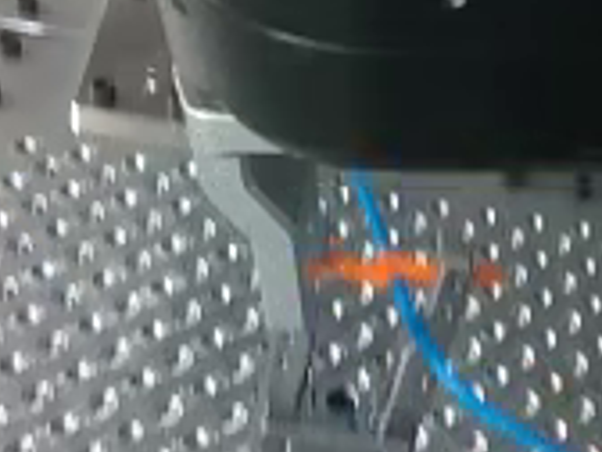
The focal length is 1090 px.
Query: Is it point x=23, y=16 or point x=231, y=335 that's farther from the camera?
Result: point x=23, y=16
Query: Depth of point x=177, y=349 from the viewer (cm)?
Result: 37.0 centimeters
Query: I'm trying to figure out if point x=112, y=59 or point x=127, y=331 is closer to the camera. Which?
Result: point x=127, y=331
